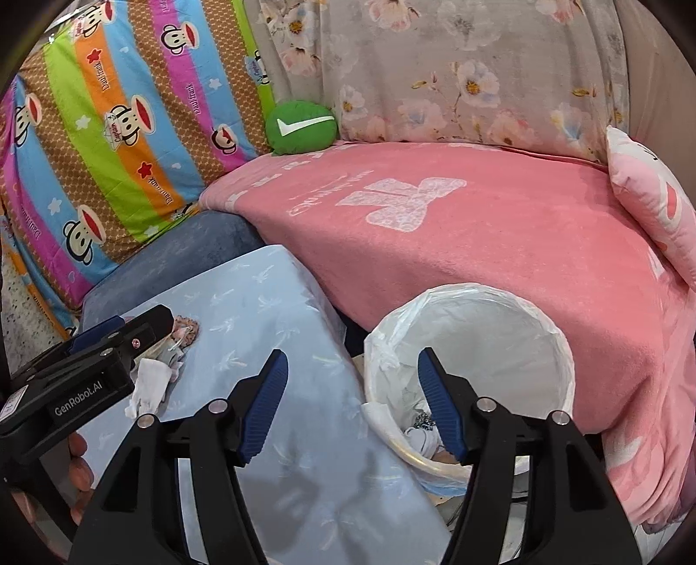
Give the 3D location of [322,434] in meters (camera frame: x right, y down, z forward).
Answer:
(-0.032, 0.155, 0.243)

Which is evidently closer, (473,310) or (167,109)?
(473,310)

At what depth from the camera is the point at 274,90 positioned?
1.05 metres

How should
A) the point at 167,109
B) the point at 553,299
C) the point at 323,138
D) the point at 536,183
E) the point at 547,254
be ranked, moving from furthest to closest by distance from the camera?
the point at 323,138 > the point at 167,109 > the point at 536,183 > the point at 547,254 > the point at 553,299

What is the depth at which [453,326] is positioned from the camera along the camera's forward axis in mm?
375

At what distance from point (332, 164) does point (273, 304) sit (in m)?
0.62

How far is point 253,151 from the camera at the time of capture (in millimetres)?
1117

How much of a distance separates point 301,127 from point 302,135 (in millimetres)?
39

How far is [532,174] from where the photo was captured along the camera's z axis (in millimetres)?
537

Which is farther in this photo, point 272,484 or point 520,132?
point 520,132

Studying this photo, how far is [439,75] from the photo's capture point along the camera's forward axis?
2.220 ft

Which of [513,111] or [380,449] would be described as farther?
[513,111]

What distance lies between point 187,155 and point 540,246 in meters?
1.20

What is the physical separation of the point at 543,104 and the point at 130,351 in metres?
0.99

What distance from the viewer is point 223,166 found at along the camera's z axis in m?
1.02

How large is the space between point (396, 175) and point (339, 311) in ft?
1.23

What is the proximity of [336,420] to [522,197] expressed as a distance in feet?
1.77

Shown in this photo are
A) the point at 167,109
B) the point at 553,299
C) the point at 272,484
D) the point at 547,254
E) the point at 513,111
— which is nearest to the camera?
the point at 272,484

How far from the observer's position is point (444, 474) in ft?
0.58

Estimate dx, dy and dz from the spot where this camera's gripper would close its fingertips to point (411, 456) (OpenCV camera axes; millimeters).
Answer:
(49, 116, 68)

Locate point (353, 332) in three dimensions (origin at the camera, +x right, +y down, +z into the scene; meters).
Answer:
(-0.001, 0.114, 0.626)

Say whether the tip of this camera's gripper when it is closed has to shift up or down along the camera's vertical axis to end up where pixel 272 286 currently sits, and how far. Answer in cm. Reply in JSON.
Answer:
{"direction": "up", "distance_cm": 3.3}

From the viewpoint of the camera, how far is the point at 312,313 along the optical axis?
0.39m

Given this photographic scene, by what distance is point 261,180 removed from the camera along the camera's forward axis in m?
0.89

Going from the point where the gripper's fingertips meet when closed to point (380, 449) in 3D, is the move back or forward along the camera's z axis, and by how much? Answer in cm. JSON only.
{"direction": "forward", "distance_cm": 9.2}

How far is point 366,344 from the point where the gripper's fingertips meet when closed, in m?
0.17

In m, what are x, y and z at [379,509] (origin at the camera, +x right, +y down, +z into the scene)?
(0.022, 0.199, 0.173)
